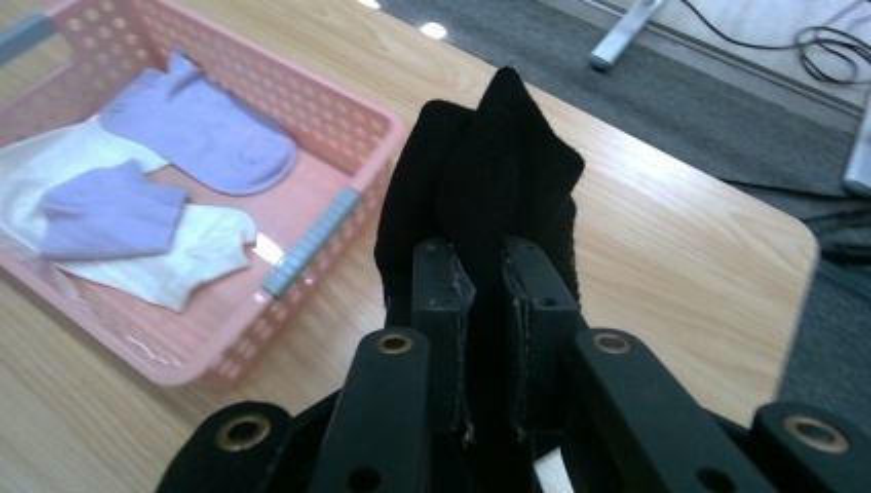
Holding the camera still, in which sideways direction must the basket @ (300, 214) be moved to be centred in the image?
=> right
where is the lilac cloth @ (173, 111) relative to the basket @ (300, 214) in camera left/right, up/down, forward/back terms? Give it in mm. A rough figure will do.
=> left by 123, up by 93, forward by 34
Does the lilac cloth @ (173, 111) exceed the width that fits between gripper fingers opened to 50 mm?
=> Yes.
